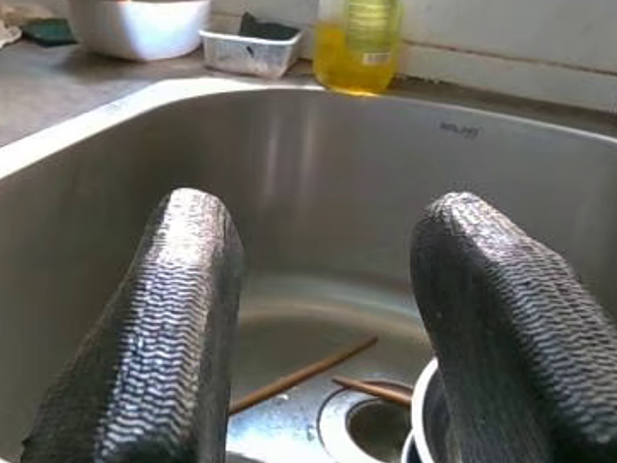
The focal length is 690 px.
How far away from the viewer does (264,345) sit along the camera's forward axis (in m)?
0.576

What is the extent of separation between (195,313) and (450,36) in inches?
22.21

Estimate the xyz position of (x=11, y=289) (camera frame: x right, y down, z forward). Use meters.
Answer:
(-0.163, 0.032, 0.376)

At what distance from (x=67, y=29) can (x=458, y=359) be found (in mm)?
654

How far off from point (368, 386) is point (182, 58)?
320 mm

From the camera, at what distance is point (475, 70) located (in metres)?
0.594

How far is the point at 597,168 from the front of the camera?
52.3 cm

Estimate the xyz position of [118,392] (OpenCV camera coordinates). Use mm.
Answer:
(-17, 14, 61)

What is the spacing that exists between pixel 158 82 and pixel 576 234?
1.129ft

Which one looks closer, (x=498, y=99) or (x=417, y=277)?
(x=417, y=277)

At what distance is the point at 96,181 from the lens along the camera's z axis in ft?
1.440

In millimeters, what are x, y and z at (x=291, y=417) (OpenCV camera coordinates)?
(-13, 132, 512)

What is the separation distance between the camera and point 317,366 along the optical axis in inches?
22.13

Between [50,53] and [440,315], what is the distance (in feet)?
1.925

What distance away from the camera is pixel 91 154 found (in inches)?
16.87

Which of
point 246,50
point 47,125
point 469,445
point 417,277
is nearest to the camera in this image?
point 469,445

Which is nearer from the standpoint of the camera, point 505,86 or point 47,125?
point 47,125

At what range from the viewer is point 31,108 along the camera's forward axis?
45.8 centimetres

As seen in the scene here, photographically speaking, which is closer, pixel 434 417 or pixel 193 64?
pixel 434 417

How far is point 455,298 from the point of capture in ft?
0.293

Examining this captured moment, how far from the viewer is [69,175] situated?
1.351 feet

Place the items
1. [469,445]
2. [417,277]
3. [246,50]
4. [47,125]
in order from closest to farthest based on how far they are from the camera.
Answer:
1. [469,445]
2. [417,277]
3. [47,125]
4. [246,50]

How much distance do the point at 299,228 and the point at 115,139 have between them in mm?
205
